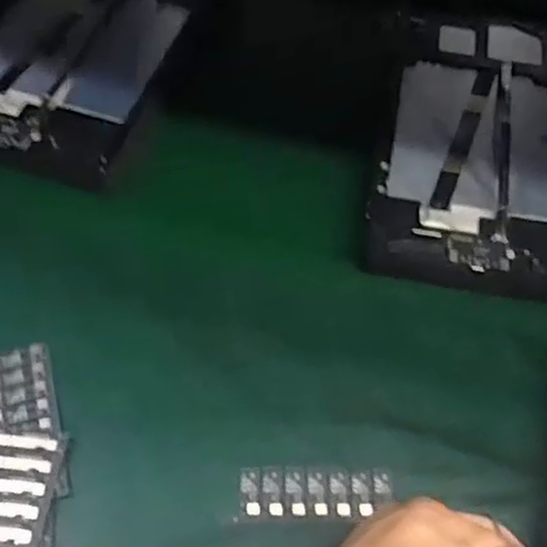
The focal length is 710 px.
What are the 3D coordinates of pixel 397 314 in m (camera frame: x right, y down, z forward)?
(0.075, 0.025, 0.426)

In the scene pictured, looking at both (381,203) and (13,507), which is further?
(381,203)

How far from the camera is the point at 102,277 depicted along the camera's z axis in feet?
1.480

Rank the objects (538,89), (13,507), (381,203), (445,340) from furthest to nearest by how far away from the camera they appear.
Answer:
(538,89) > (381,203) > (445,340) > (13,507)

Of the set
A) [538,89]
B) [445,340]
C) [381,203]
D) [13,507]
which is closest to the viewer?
[13,507]

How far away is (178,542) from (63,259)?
19.3 cm

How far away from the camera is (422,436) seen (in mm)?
387

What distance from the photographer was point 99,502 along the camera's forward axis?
38.0 centimetres

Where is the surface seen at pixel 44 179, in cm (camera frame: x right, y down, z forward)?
(-15.2, -6.2, 47.8)

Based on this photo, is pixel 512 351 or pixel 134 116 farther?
pixel 134 116

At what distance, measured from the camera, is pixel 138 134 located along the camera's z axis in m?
0.494

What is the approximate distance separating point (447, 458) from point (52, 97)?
361 mm

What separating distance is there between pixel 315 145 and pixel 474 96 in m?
0.129

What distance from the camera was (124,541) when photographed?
371 millimetres

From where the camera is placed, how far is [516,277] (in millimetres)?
435

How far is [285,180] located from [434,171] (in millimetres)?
102

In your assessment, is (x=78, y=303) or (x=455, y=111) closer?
(x=78, y=303)

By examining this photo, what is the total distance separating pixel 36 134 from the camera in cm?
48.9

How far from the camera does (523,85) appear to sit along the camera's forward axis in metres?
0.531

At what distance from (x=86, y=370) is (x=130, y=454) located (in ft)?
0.200

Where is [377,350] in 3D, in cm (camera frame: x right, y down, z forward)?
(6.2, 4.6, 41.6)

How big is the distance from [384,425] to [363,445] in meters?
0.017

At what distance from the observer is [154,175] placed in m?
0.476
